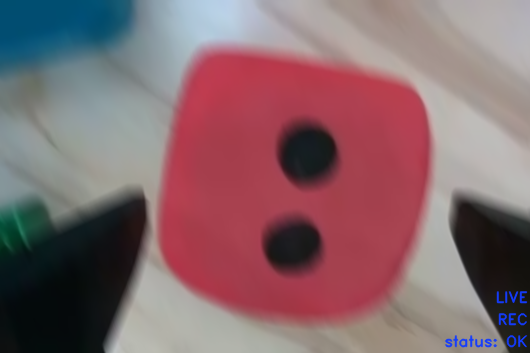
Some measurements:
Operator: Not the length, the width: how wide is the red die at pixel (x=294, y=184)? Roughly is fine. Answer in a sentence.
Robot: Side to side, the width of the red die at pixel (x=294, y=184) is about 0.08m.
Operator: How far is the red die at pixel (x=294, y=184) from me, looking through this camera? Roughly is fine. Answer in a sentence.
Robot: The red die at pixel (x=294, y=184) sits 0.12m from the camera.
